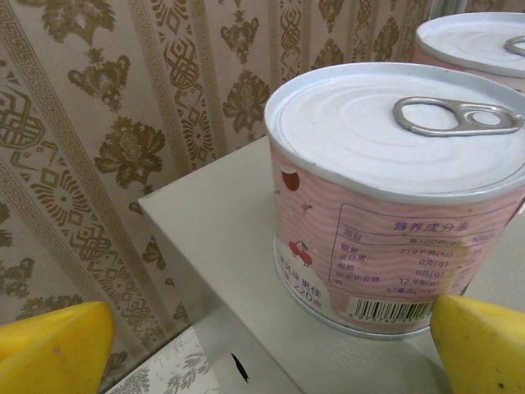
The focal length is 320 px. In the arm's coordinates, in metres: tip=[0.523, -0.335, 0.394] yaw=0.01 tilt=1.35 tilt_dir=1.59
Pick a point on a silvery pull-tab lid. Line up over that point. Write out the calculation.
Silvery pull-tab lid: at (469, 114)
Where the gripper would land: (274, 344)
Error right in the picture: about 0.058 m
Error up in the picture: about 0.031 m
Picture right, in the arm's axes = (cos(yaw), sin(yaw)) = (cos(0.01), sin(0.01)) = (1.000, 0.010)
Picture up, in the arm's axes = (-sin(yaw), cos(yaw)) = (-0.010, 1.000)
Move = error right * picture right + error up * picture up = 0.058 * (1.000, 0.010) + 0.031 * (-0.010, 1.000) = (0.058, 0.032) m
Target = tip + move = (0.523, -0.335) + (0.058, 0.032) = (0.581, -0.303) m
Distance to move = sqrt(0.058^2 + 0.032^2) = 0.066 m
Lined up before the move (within 0.02 m)? 0.066 >= 0.02, so no
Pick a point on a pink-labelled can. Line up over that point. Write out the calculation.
Pink-labelled can: at (399, 188)
Where the gripper would land: (274, 344)
Error right in the picture: about 0.029 m
Error up in the picture: about 0.001 m
Picture right, in the arm's axes = (cos(yaw), sin(yaw)) = (cos(0.01), sin(0.01)) = (1.000, 0.010)
Picture up, in the arm's axes = (-sin(yaw), cos(yaw)) = (-0.010, 1.000)
Move = error right * picture right + error up * picture up = 0.029 * (1.000, 0.010) + 0.001 * (-0.010, 1.000) = (0.029, 0.001) m
Target = tip + move = (0.523, -0.335) + (0.029, 0.001) = (0.552, -0.334) m
Distance to move = sqrt(0.029^2 + 0.001^2) = 0.029 m
Lined up before the move (within 0.02 m)? 0.029 >= 0.02, so no
